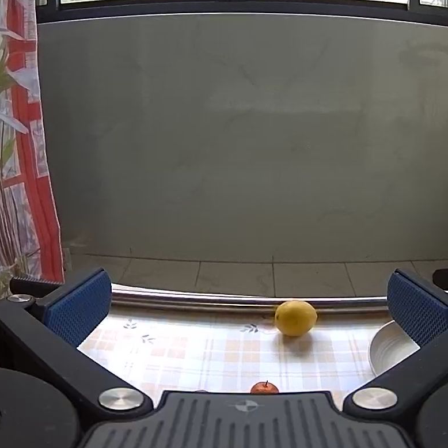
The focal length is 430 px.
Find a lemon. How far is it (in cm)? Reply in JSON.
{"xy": [295, 318], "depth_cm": 58.9}
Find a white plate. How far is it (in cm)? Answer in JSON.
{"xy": [391, 344], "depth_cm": 56.4}
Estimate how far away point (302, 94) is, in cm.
153.6
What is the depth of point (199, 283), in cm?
160.3
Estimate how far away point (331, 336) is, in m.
0.602
